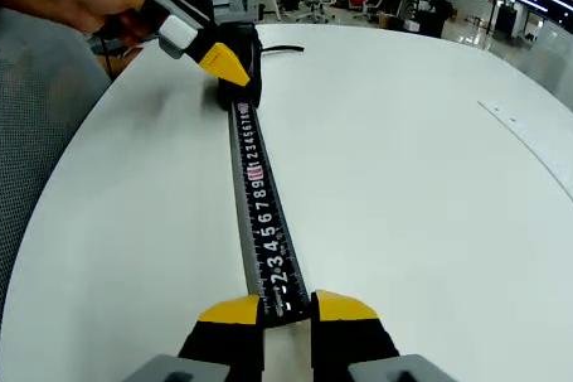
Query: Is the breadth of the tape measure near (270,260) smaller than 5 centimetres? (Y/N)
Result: Y
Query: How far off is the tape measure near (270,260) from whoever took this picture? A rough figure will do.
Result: The depth of the tape measure near (270,260) is 0.13 metres.
